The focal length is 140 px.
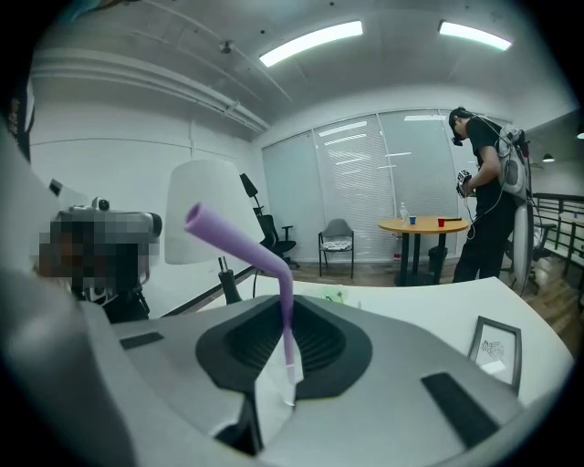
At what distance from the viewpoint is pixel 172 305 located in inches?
48.89

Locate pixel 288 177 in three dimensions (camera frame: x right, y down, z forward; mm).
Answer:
(-55, -968, 2419)

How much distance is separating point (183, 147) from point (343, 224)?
2582 mm

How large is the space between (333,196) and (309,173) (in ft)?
1.856

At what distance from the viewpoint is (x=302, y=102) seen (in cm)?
199.9

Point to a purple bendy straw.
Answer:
(238, 241)

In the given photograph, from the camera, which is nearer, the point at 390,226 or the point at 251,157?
the point at 390,226

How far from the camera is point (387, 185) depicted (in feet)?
5.695

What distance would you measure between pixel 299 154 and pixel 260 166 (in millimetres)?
872

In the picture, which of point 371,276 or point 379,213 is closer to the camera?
point 371,276

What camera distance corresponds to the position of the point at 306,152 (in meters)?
2.187

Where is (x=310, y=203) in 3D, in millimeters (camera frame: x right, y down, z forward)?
(324, -455, 2323)

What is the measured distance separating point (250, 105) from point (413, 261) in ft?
13.380

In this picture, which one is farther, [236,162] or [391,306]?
[236,162]

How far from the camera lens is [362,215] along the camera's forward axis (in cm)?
198.6

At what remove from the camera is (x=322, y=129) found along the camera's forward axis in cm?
197.9

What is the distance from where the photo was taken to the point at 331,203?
216.3 centimetres

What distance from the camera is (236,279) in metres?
2.178
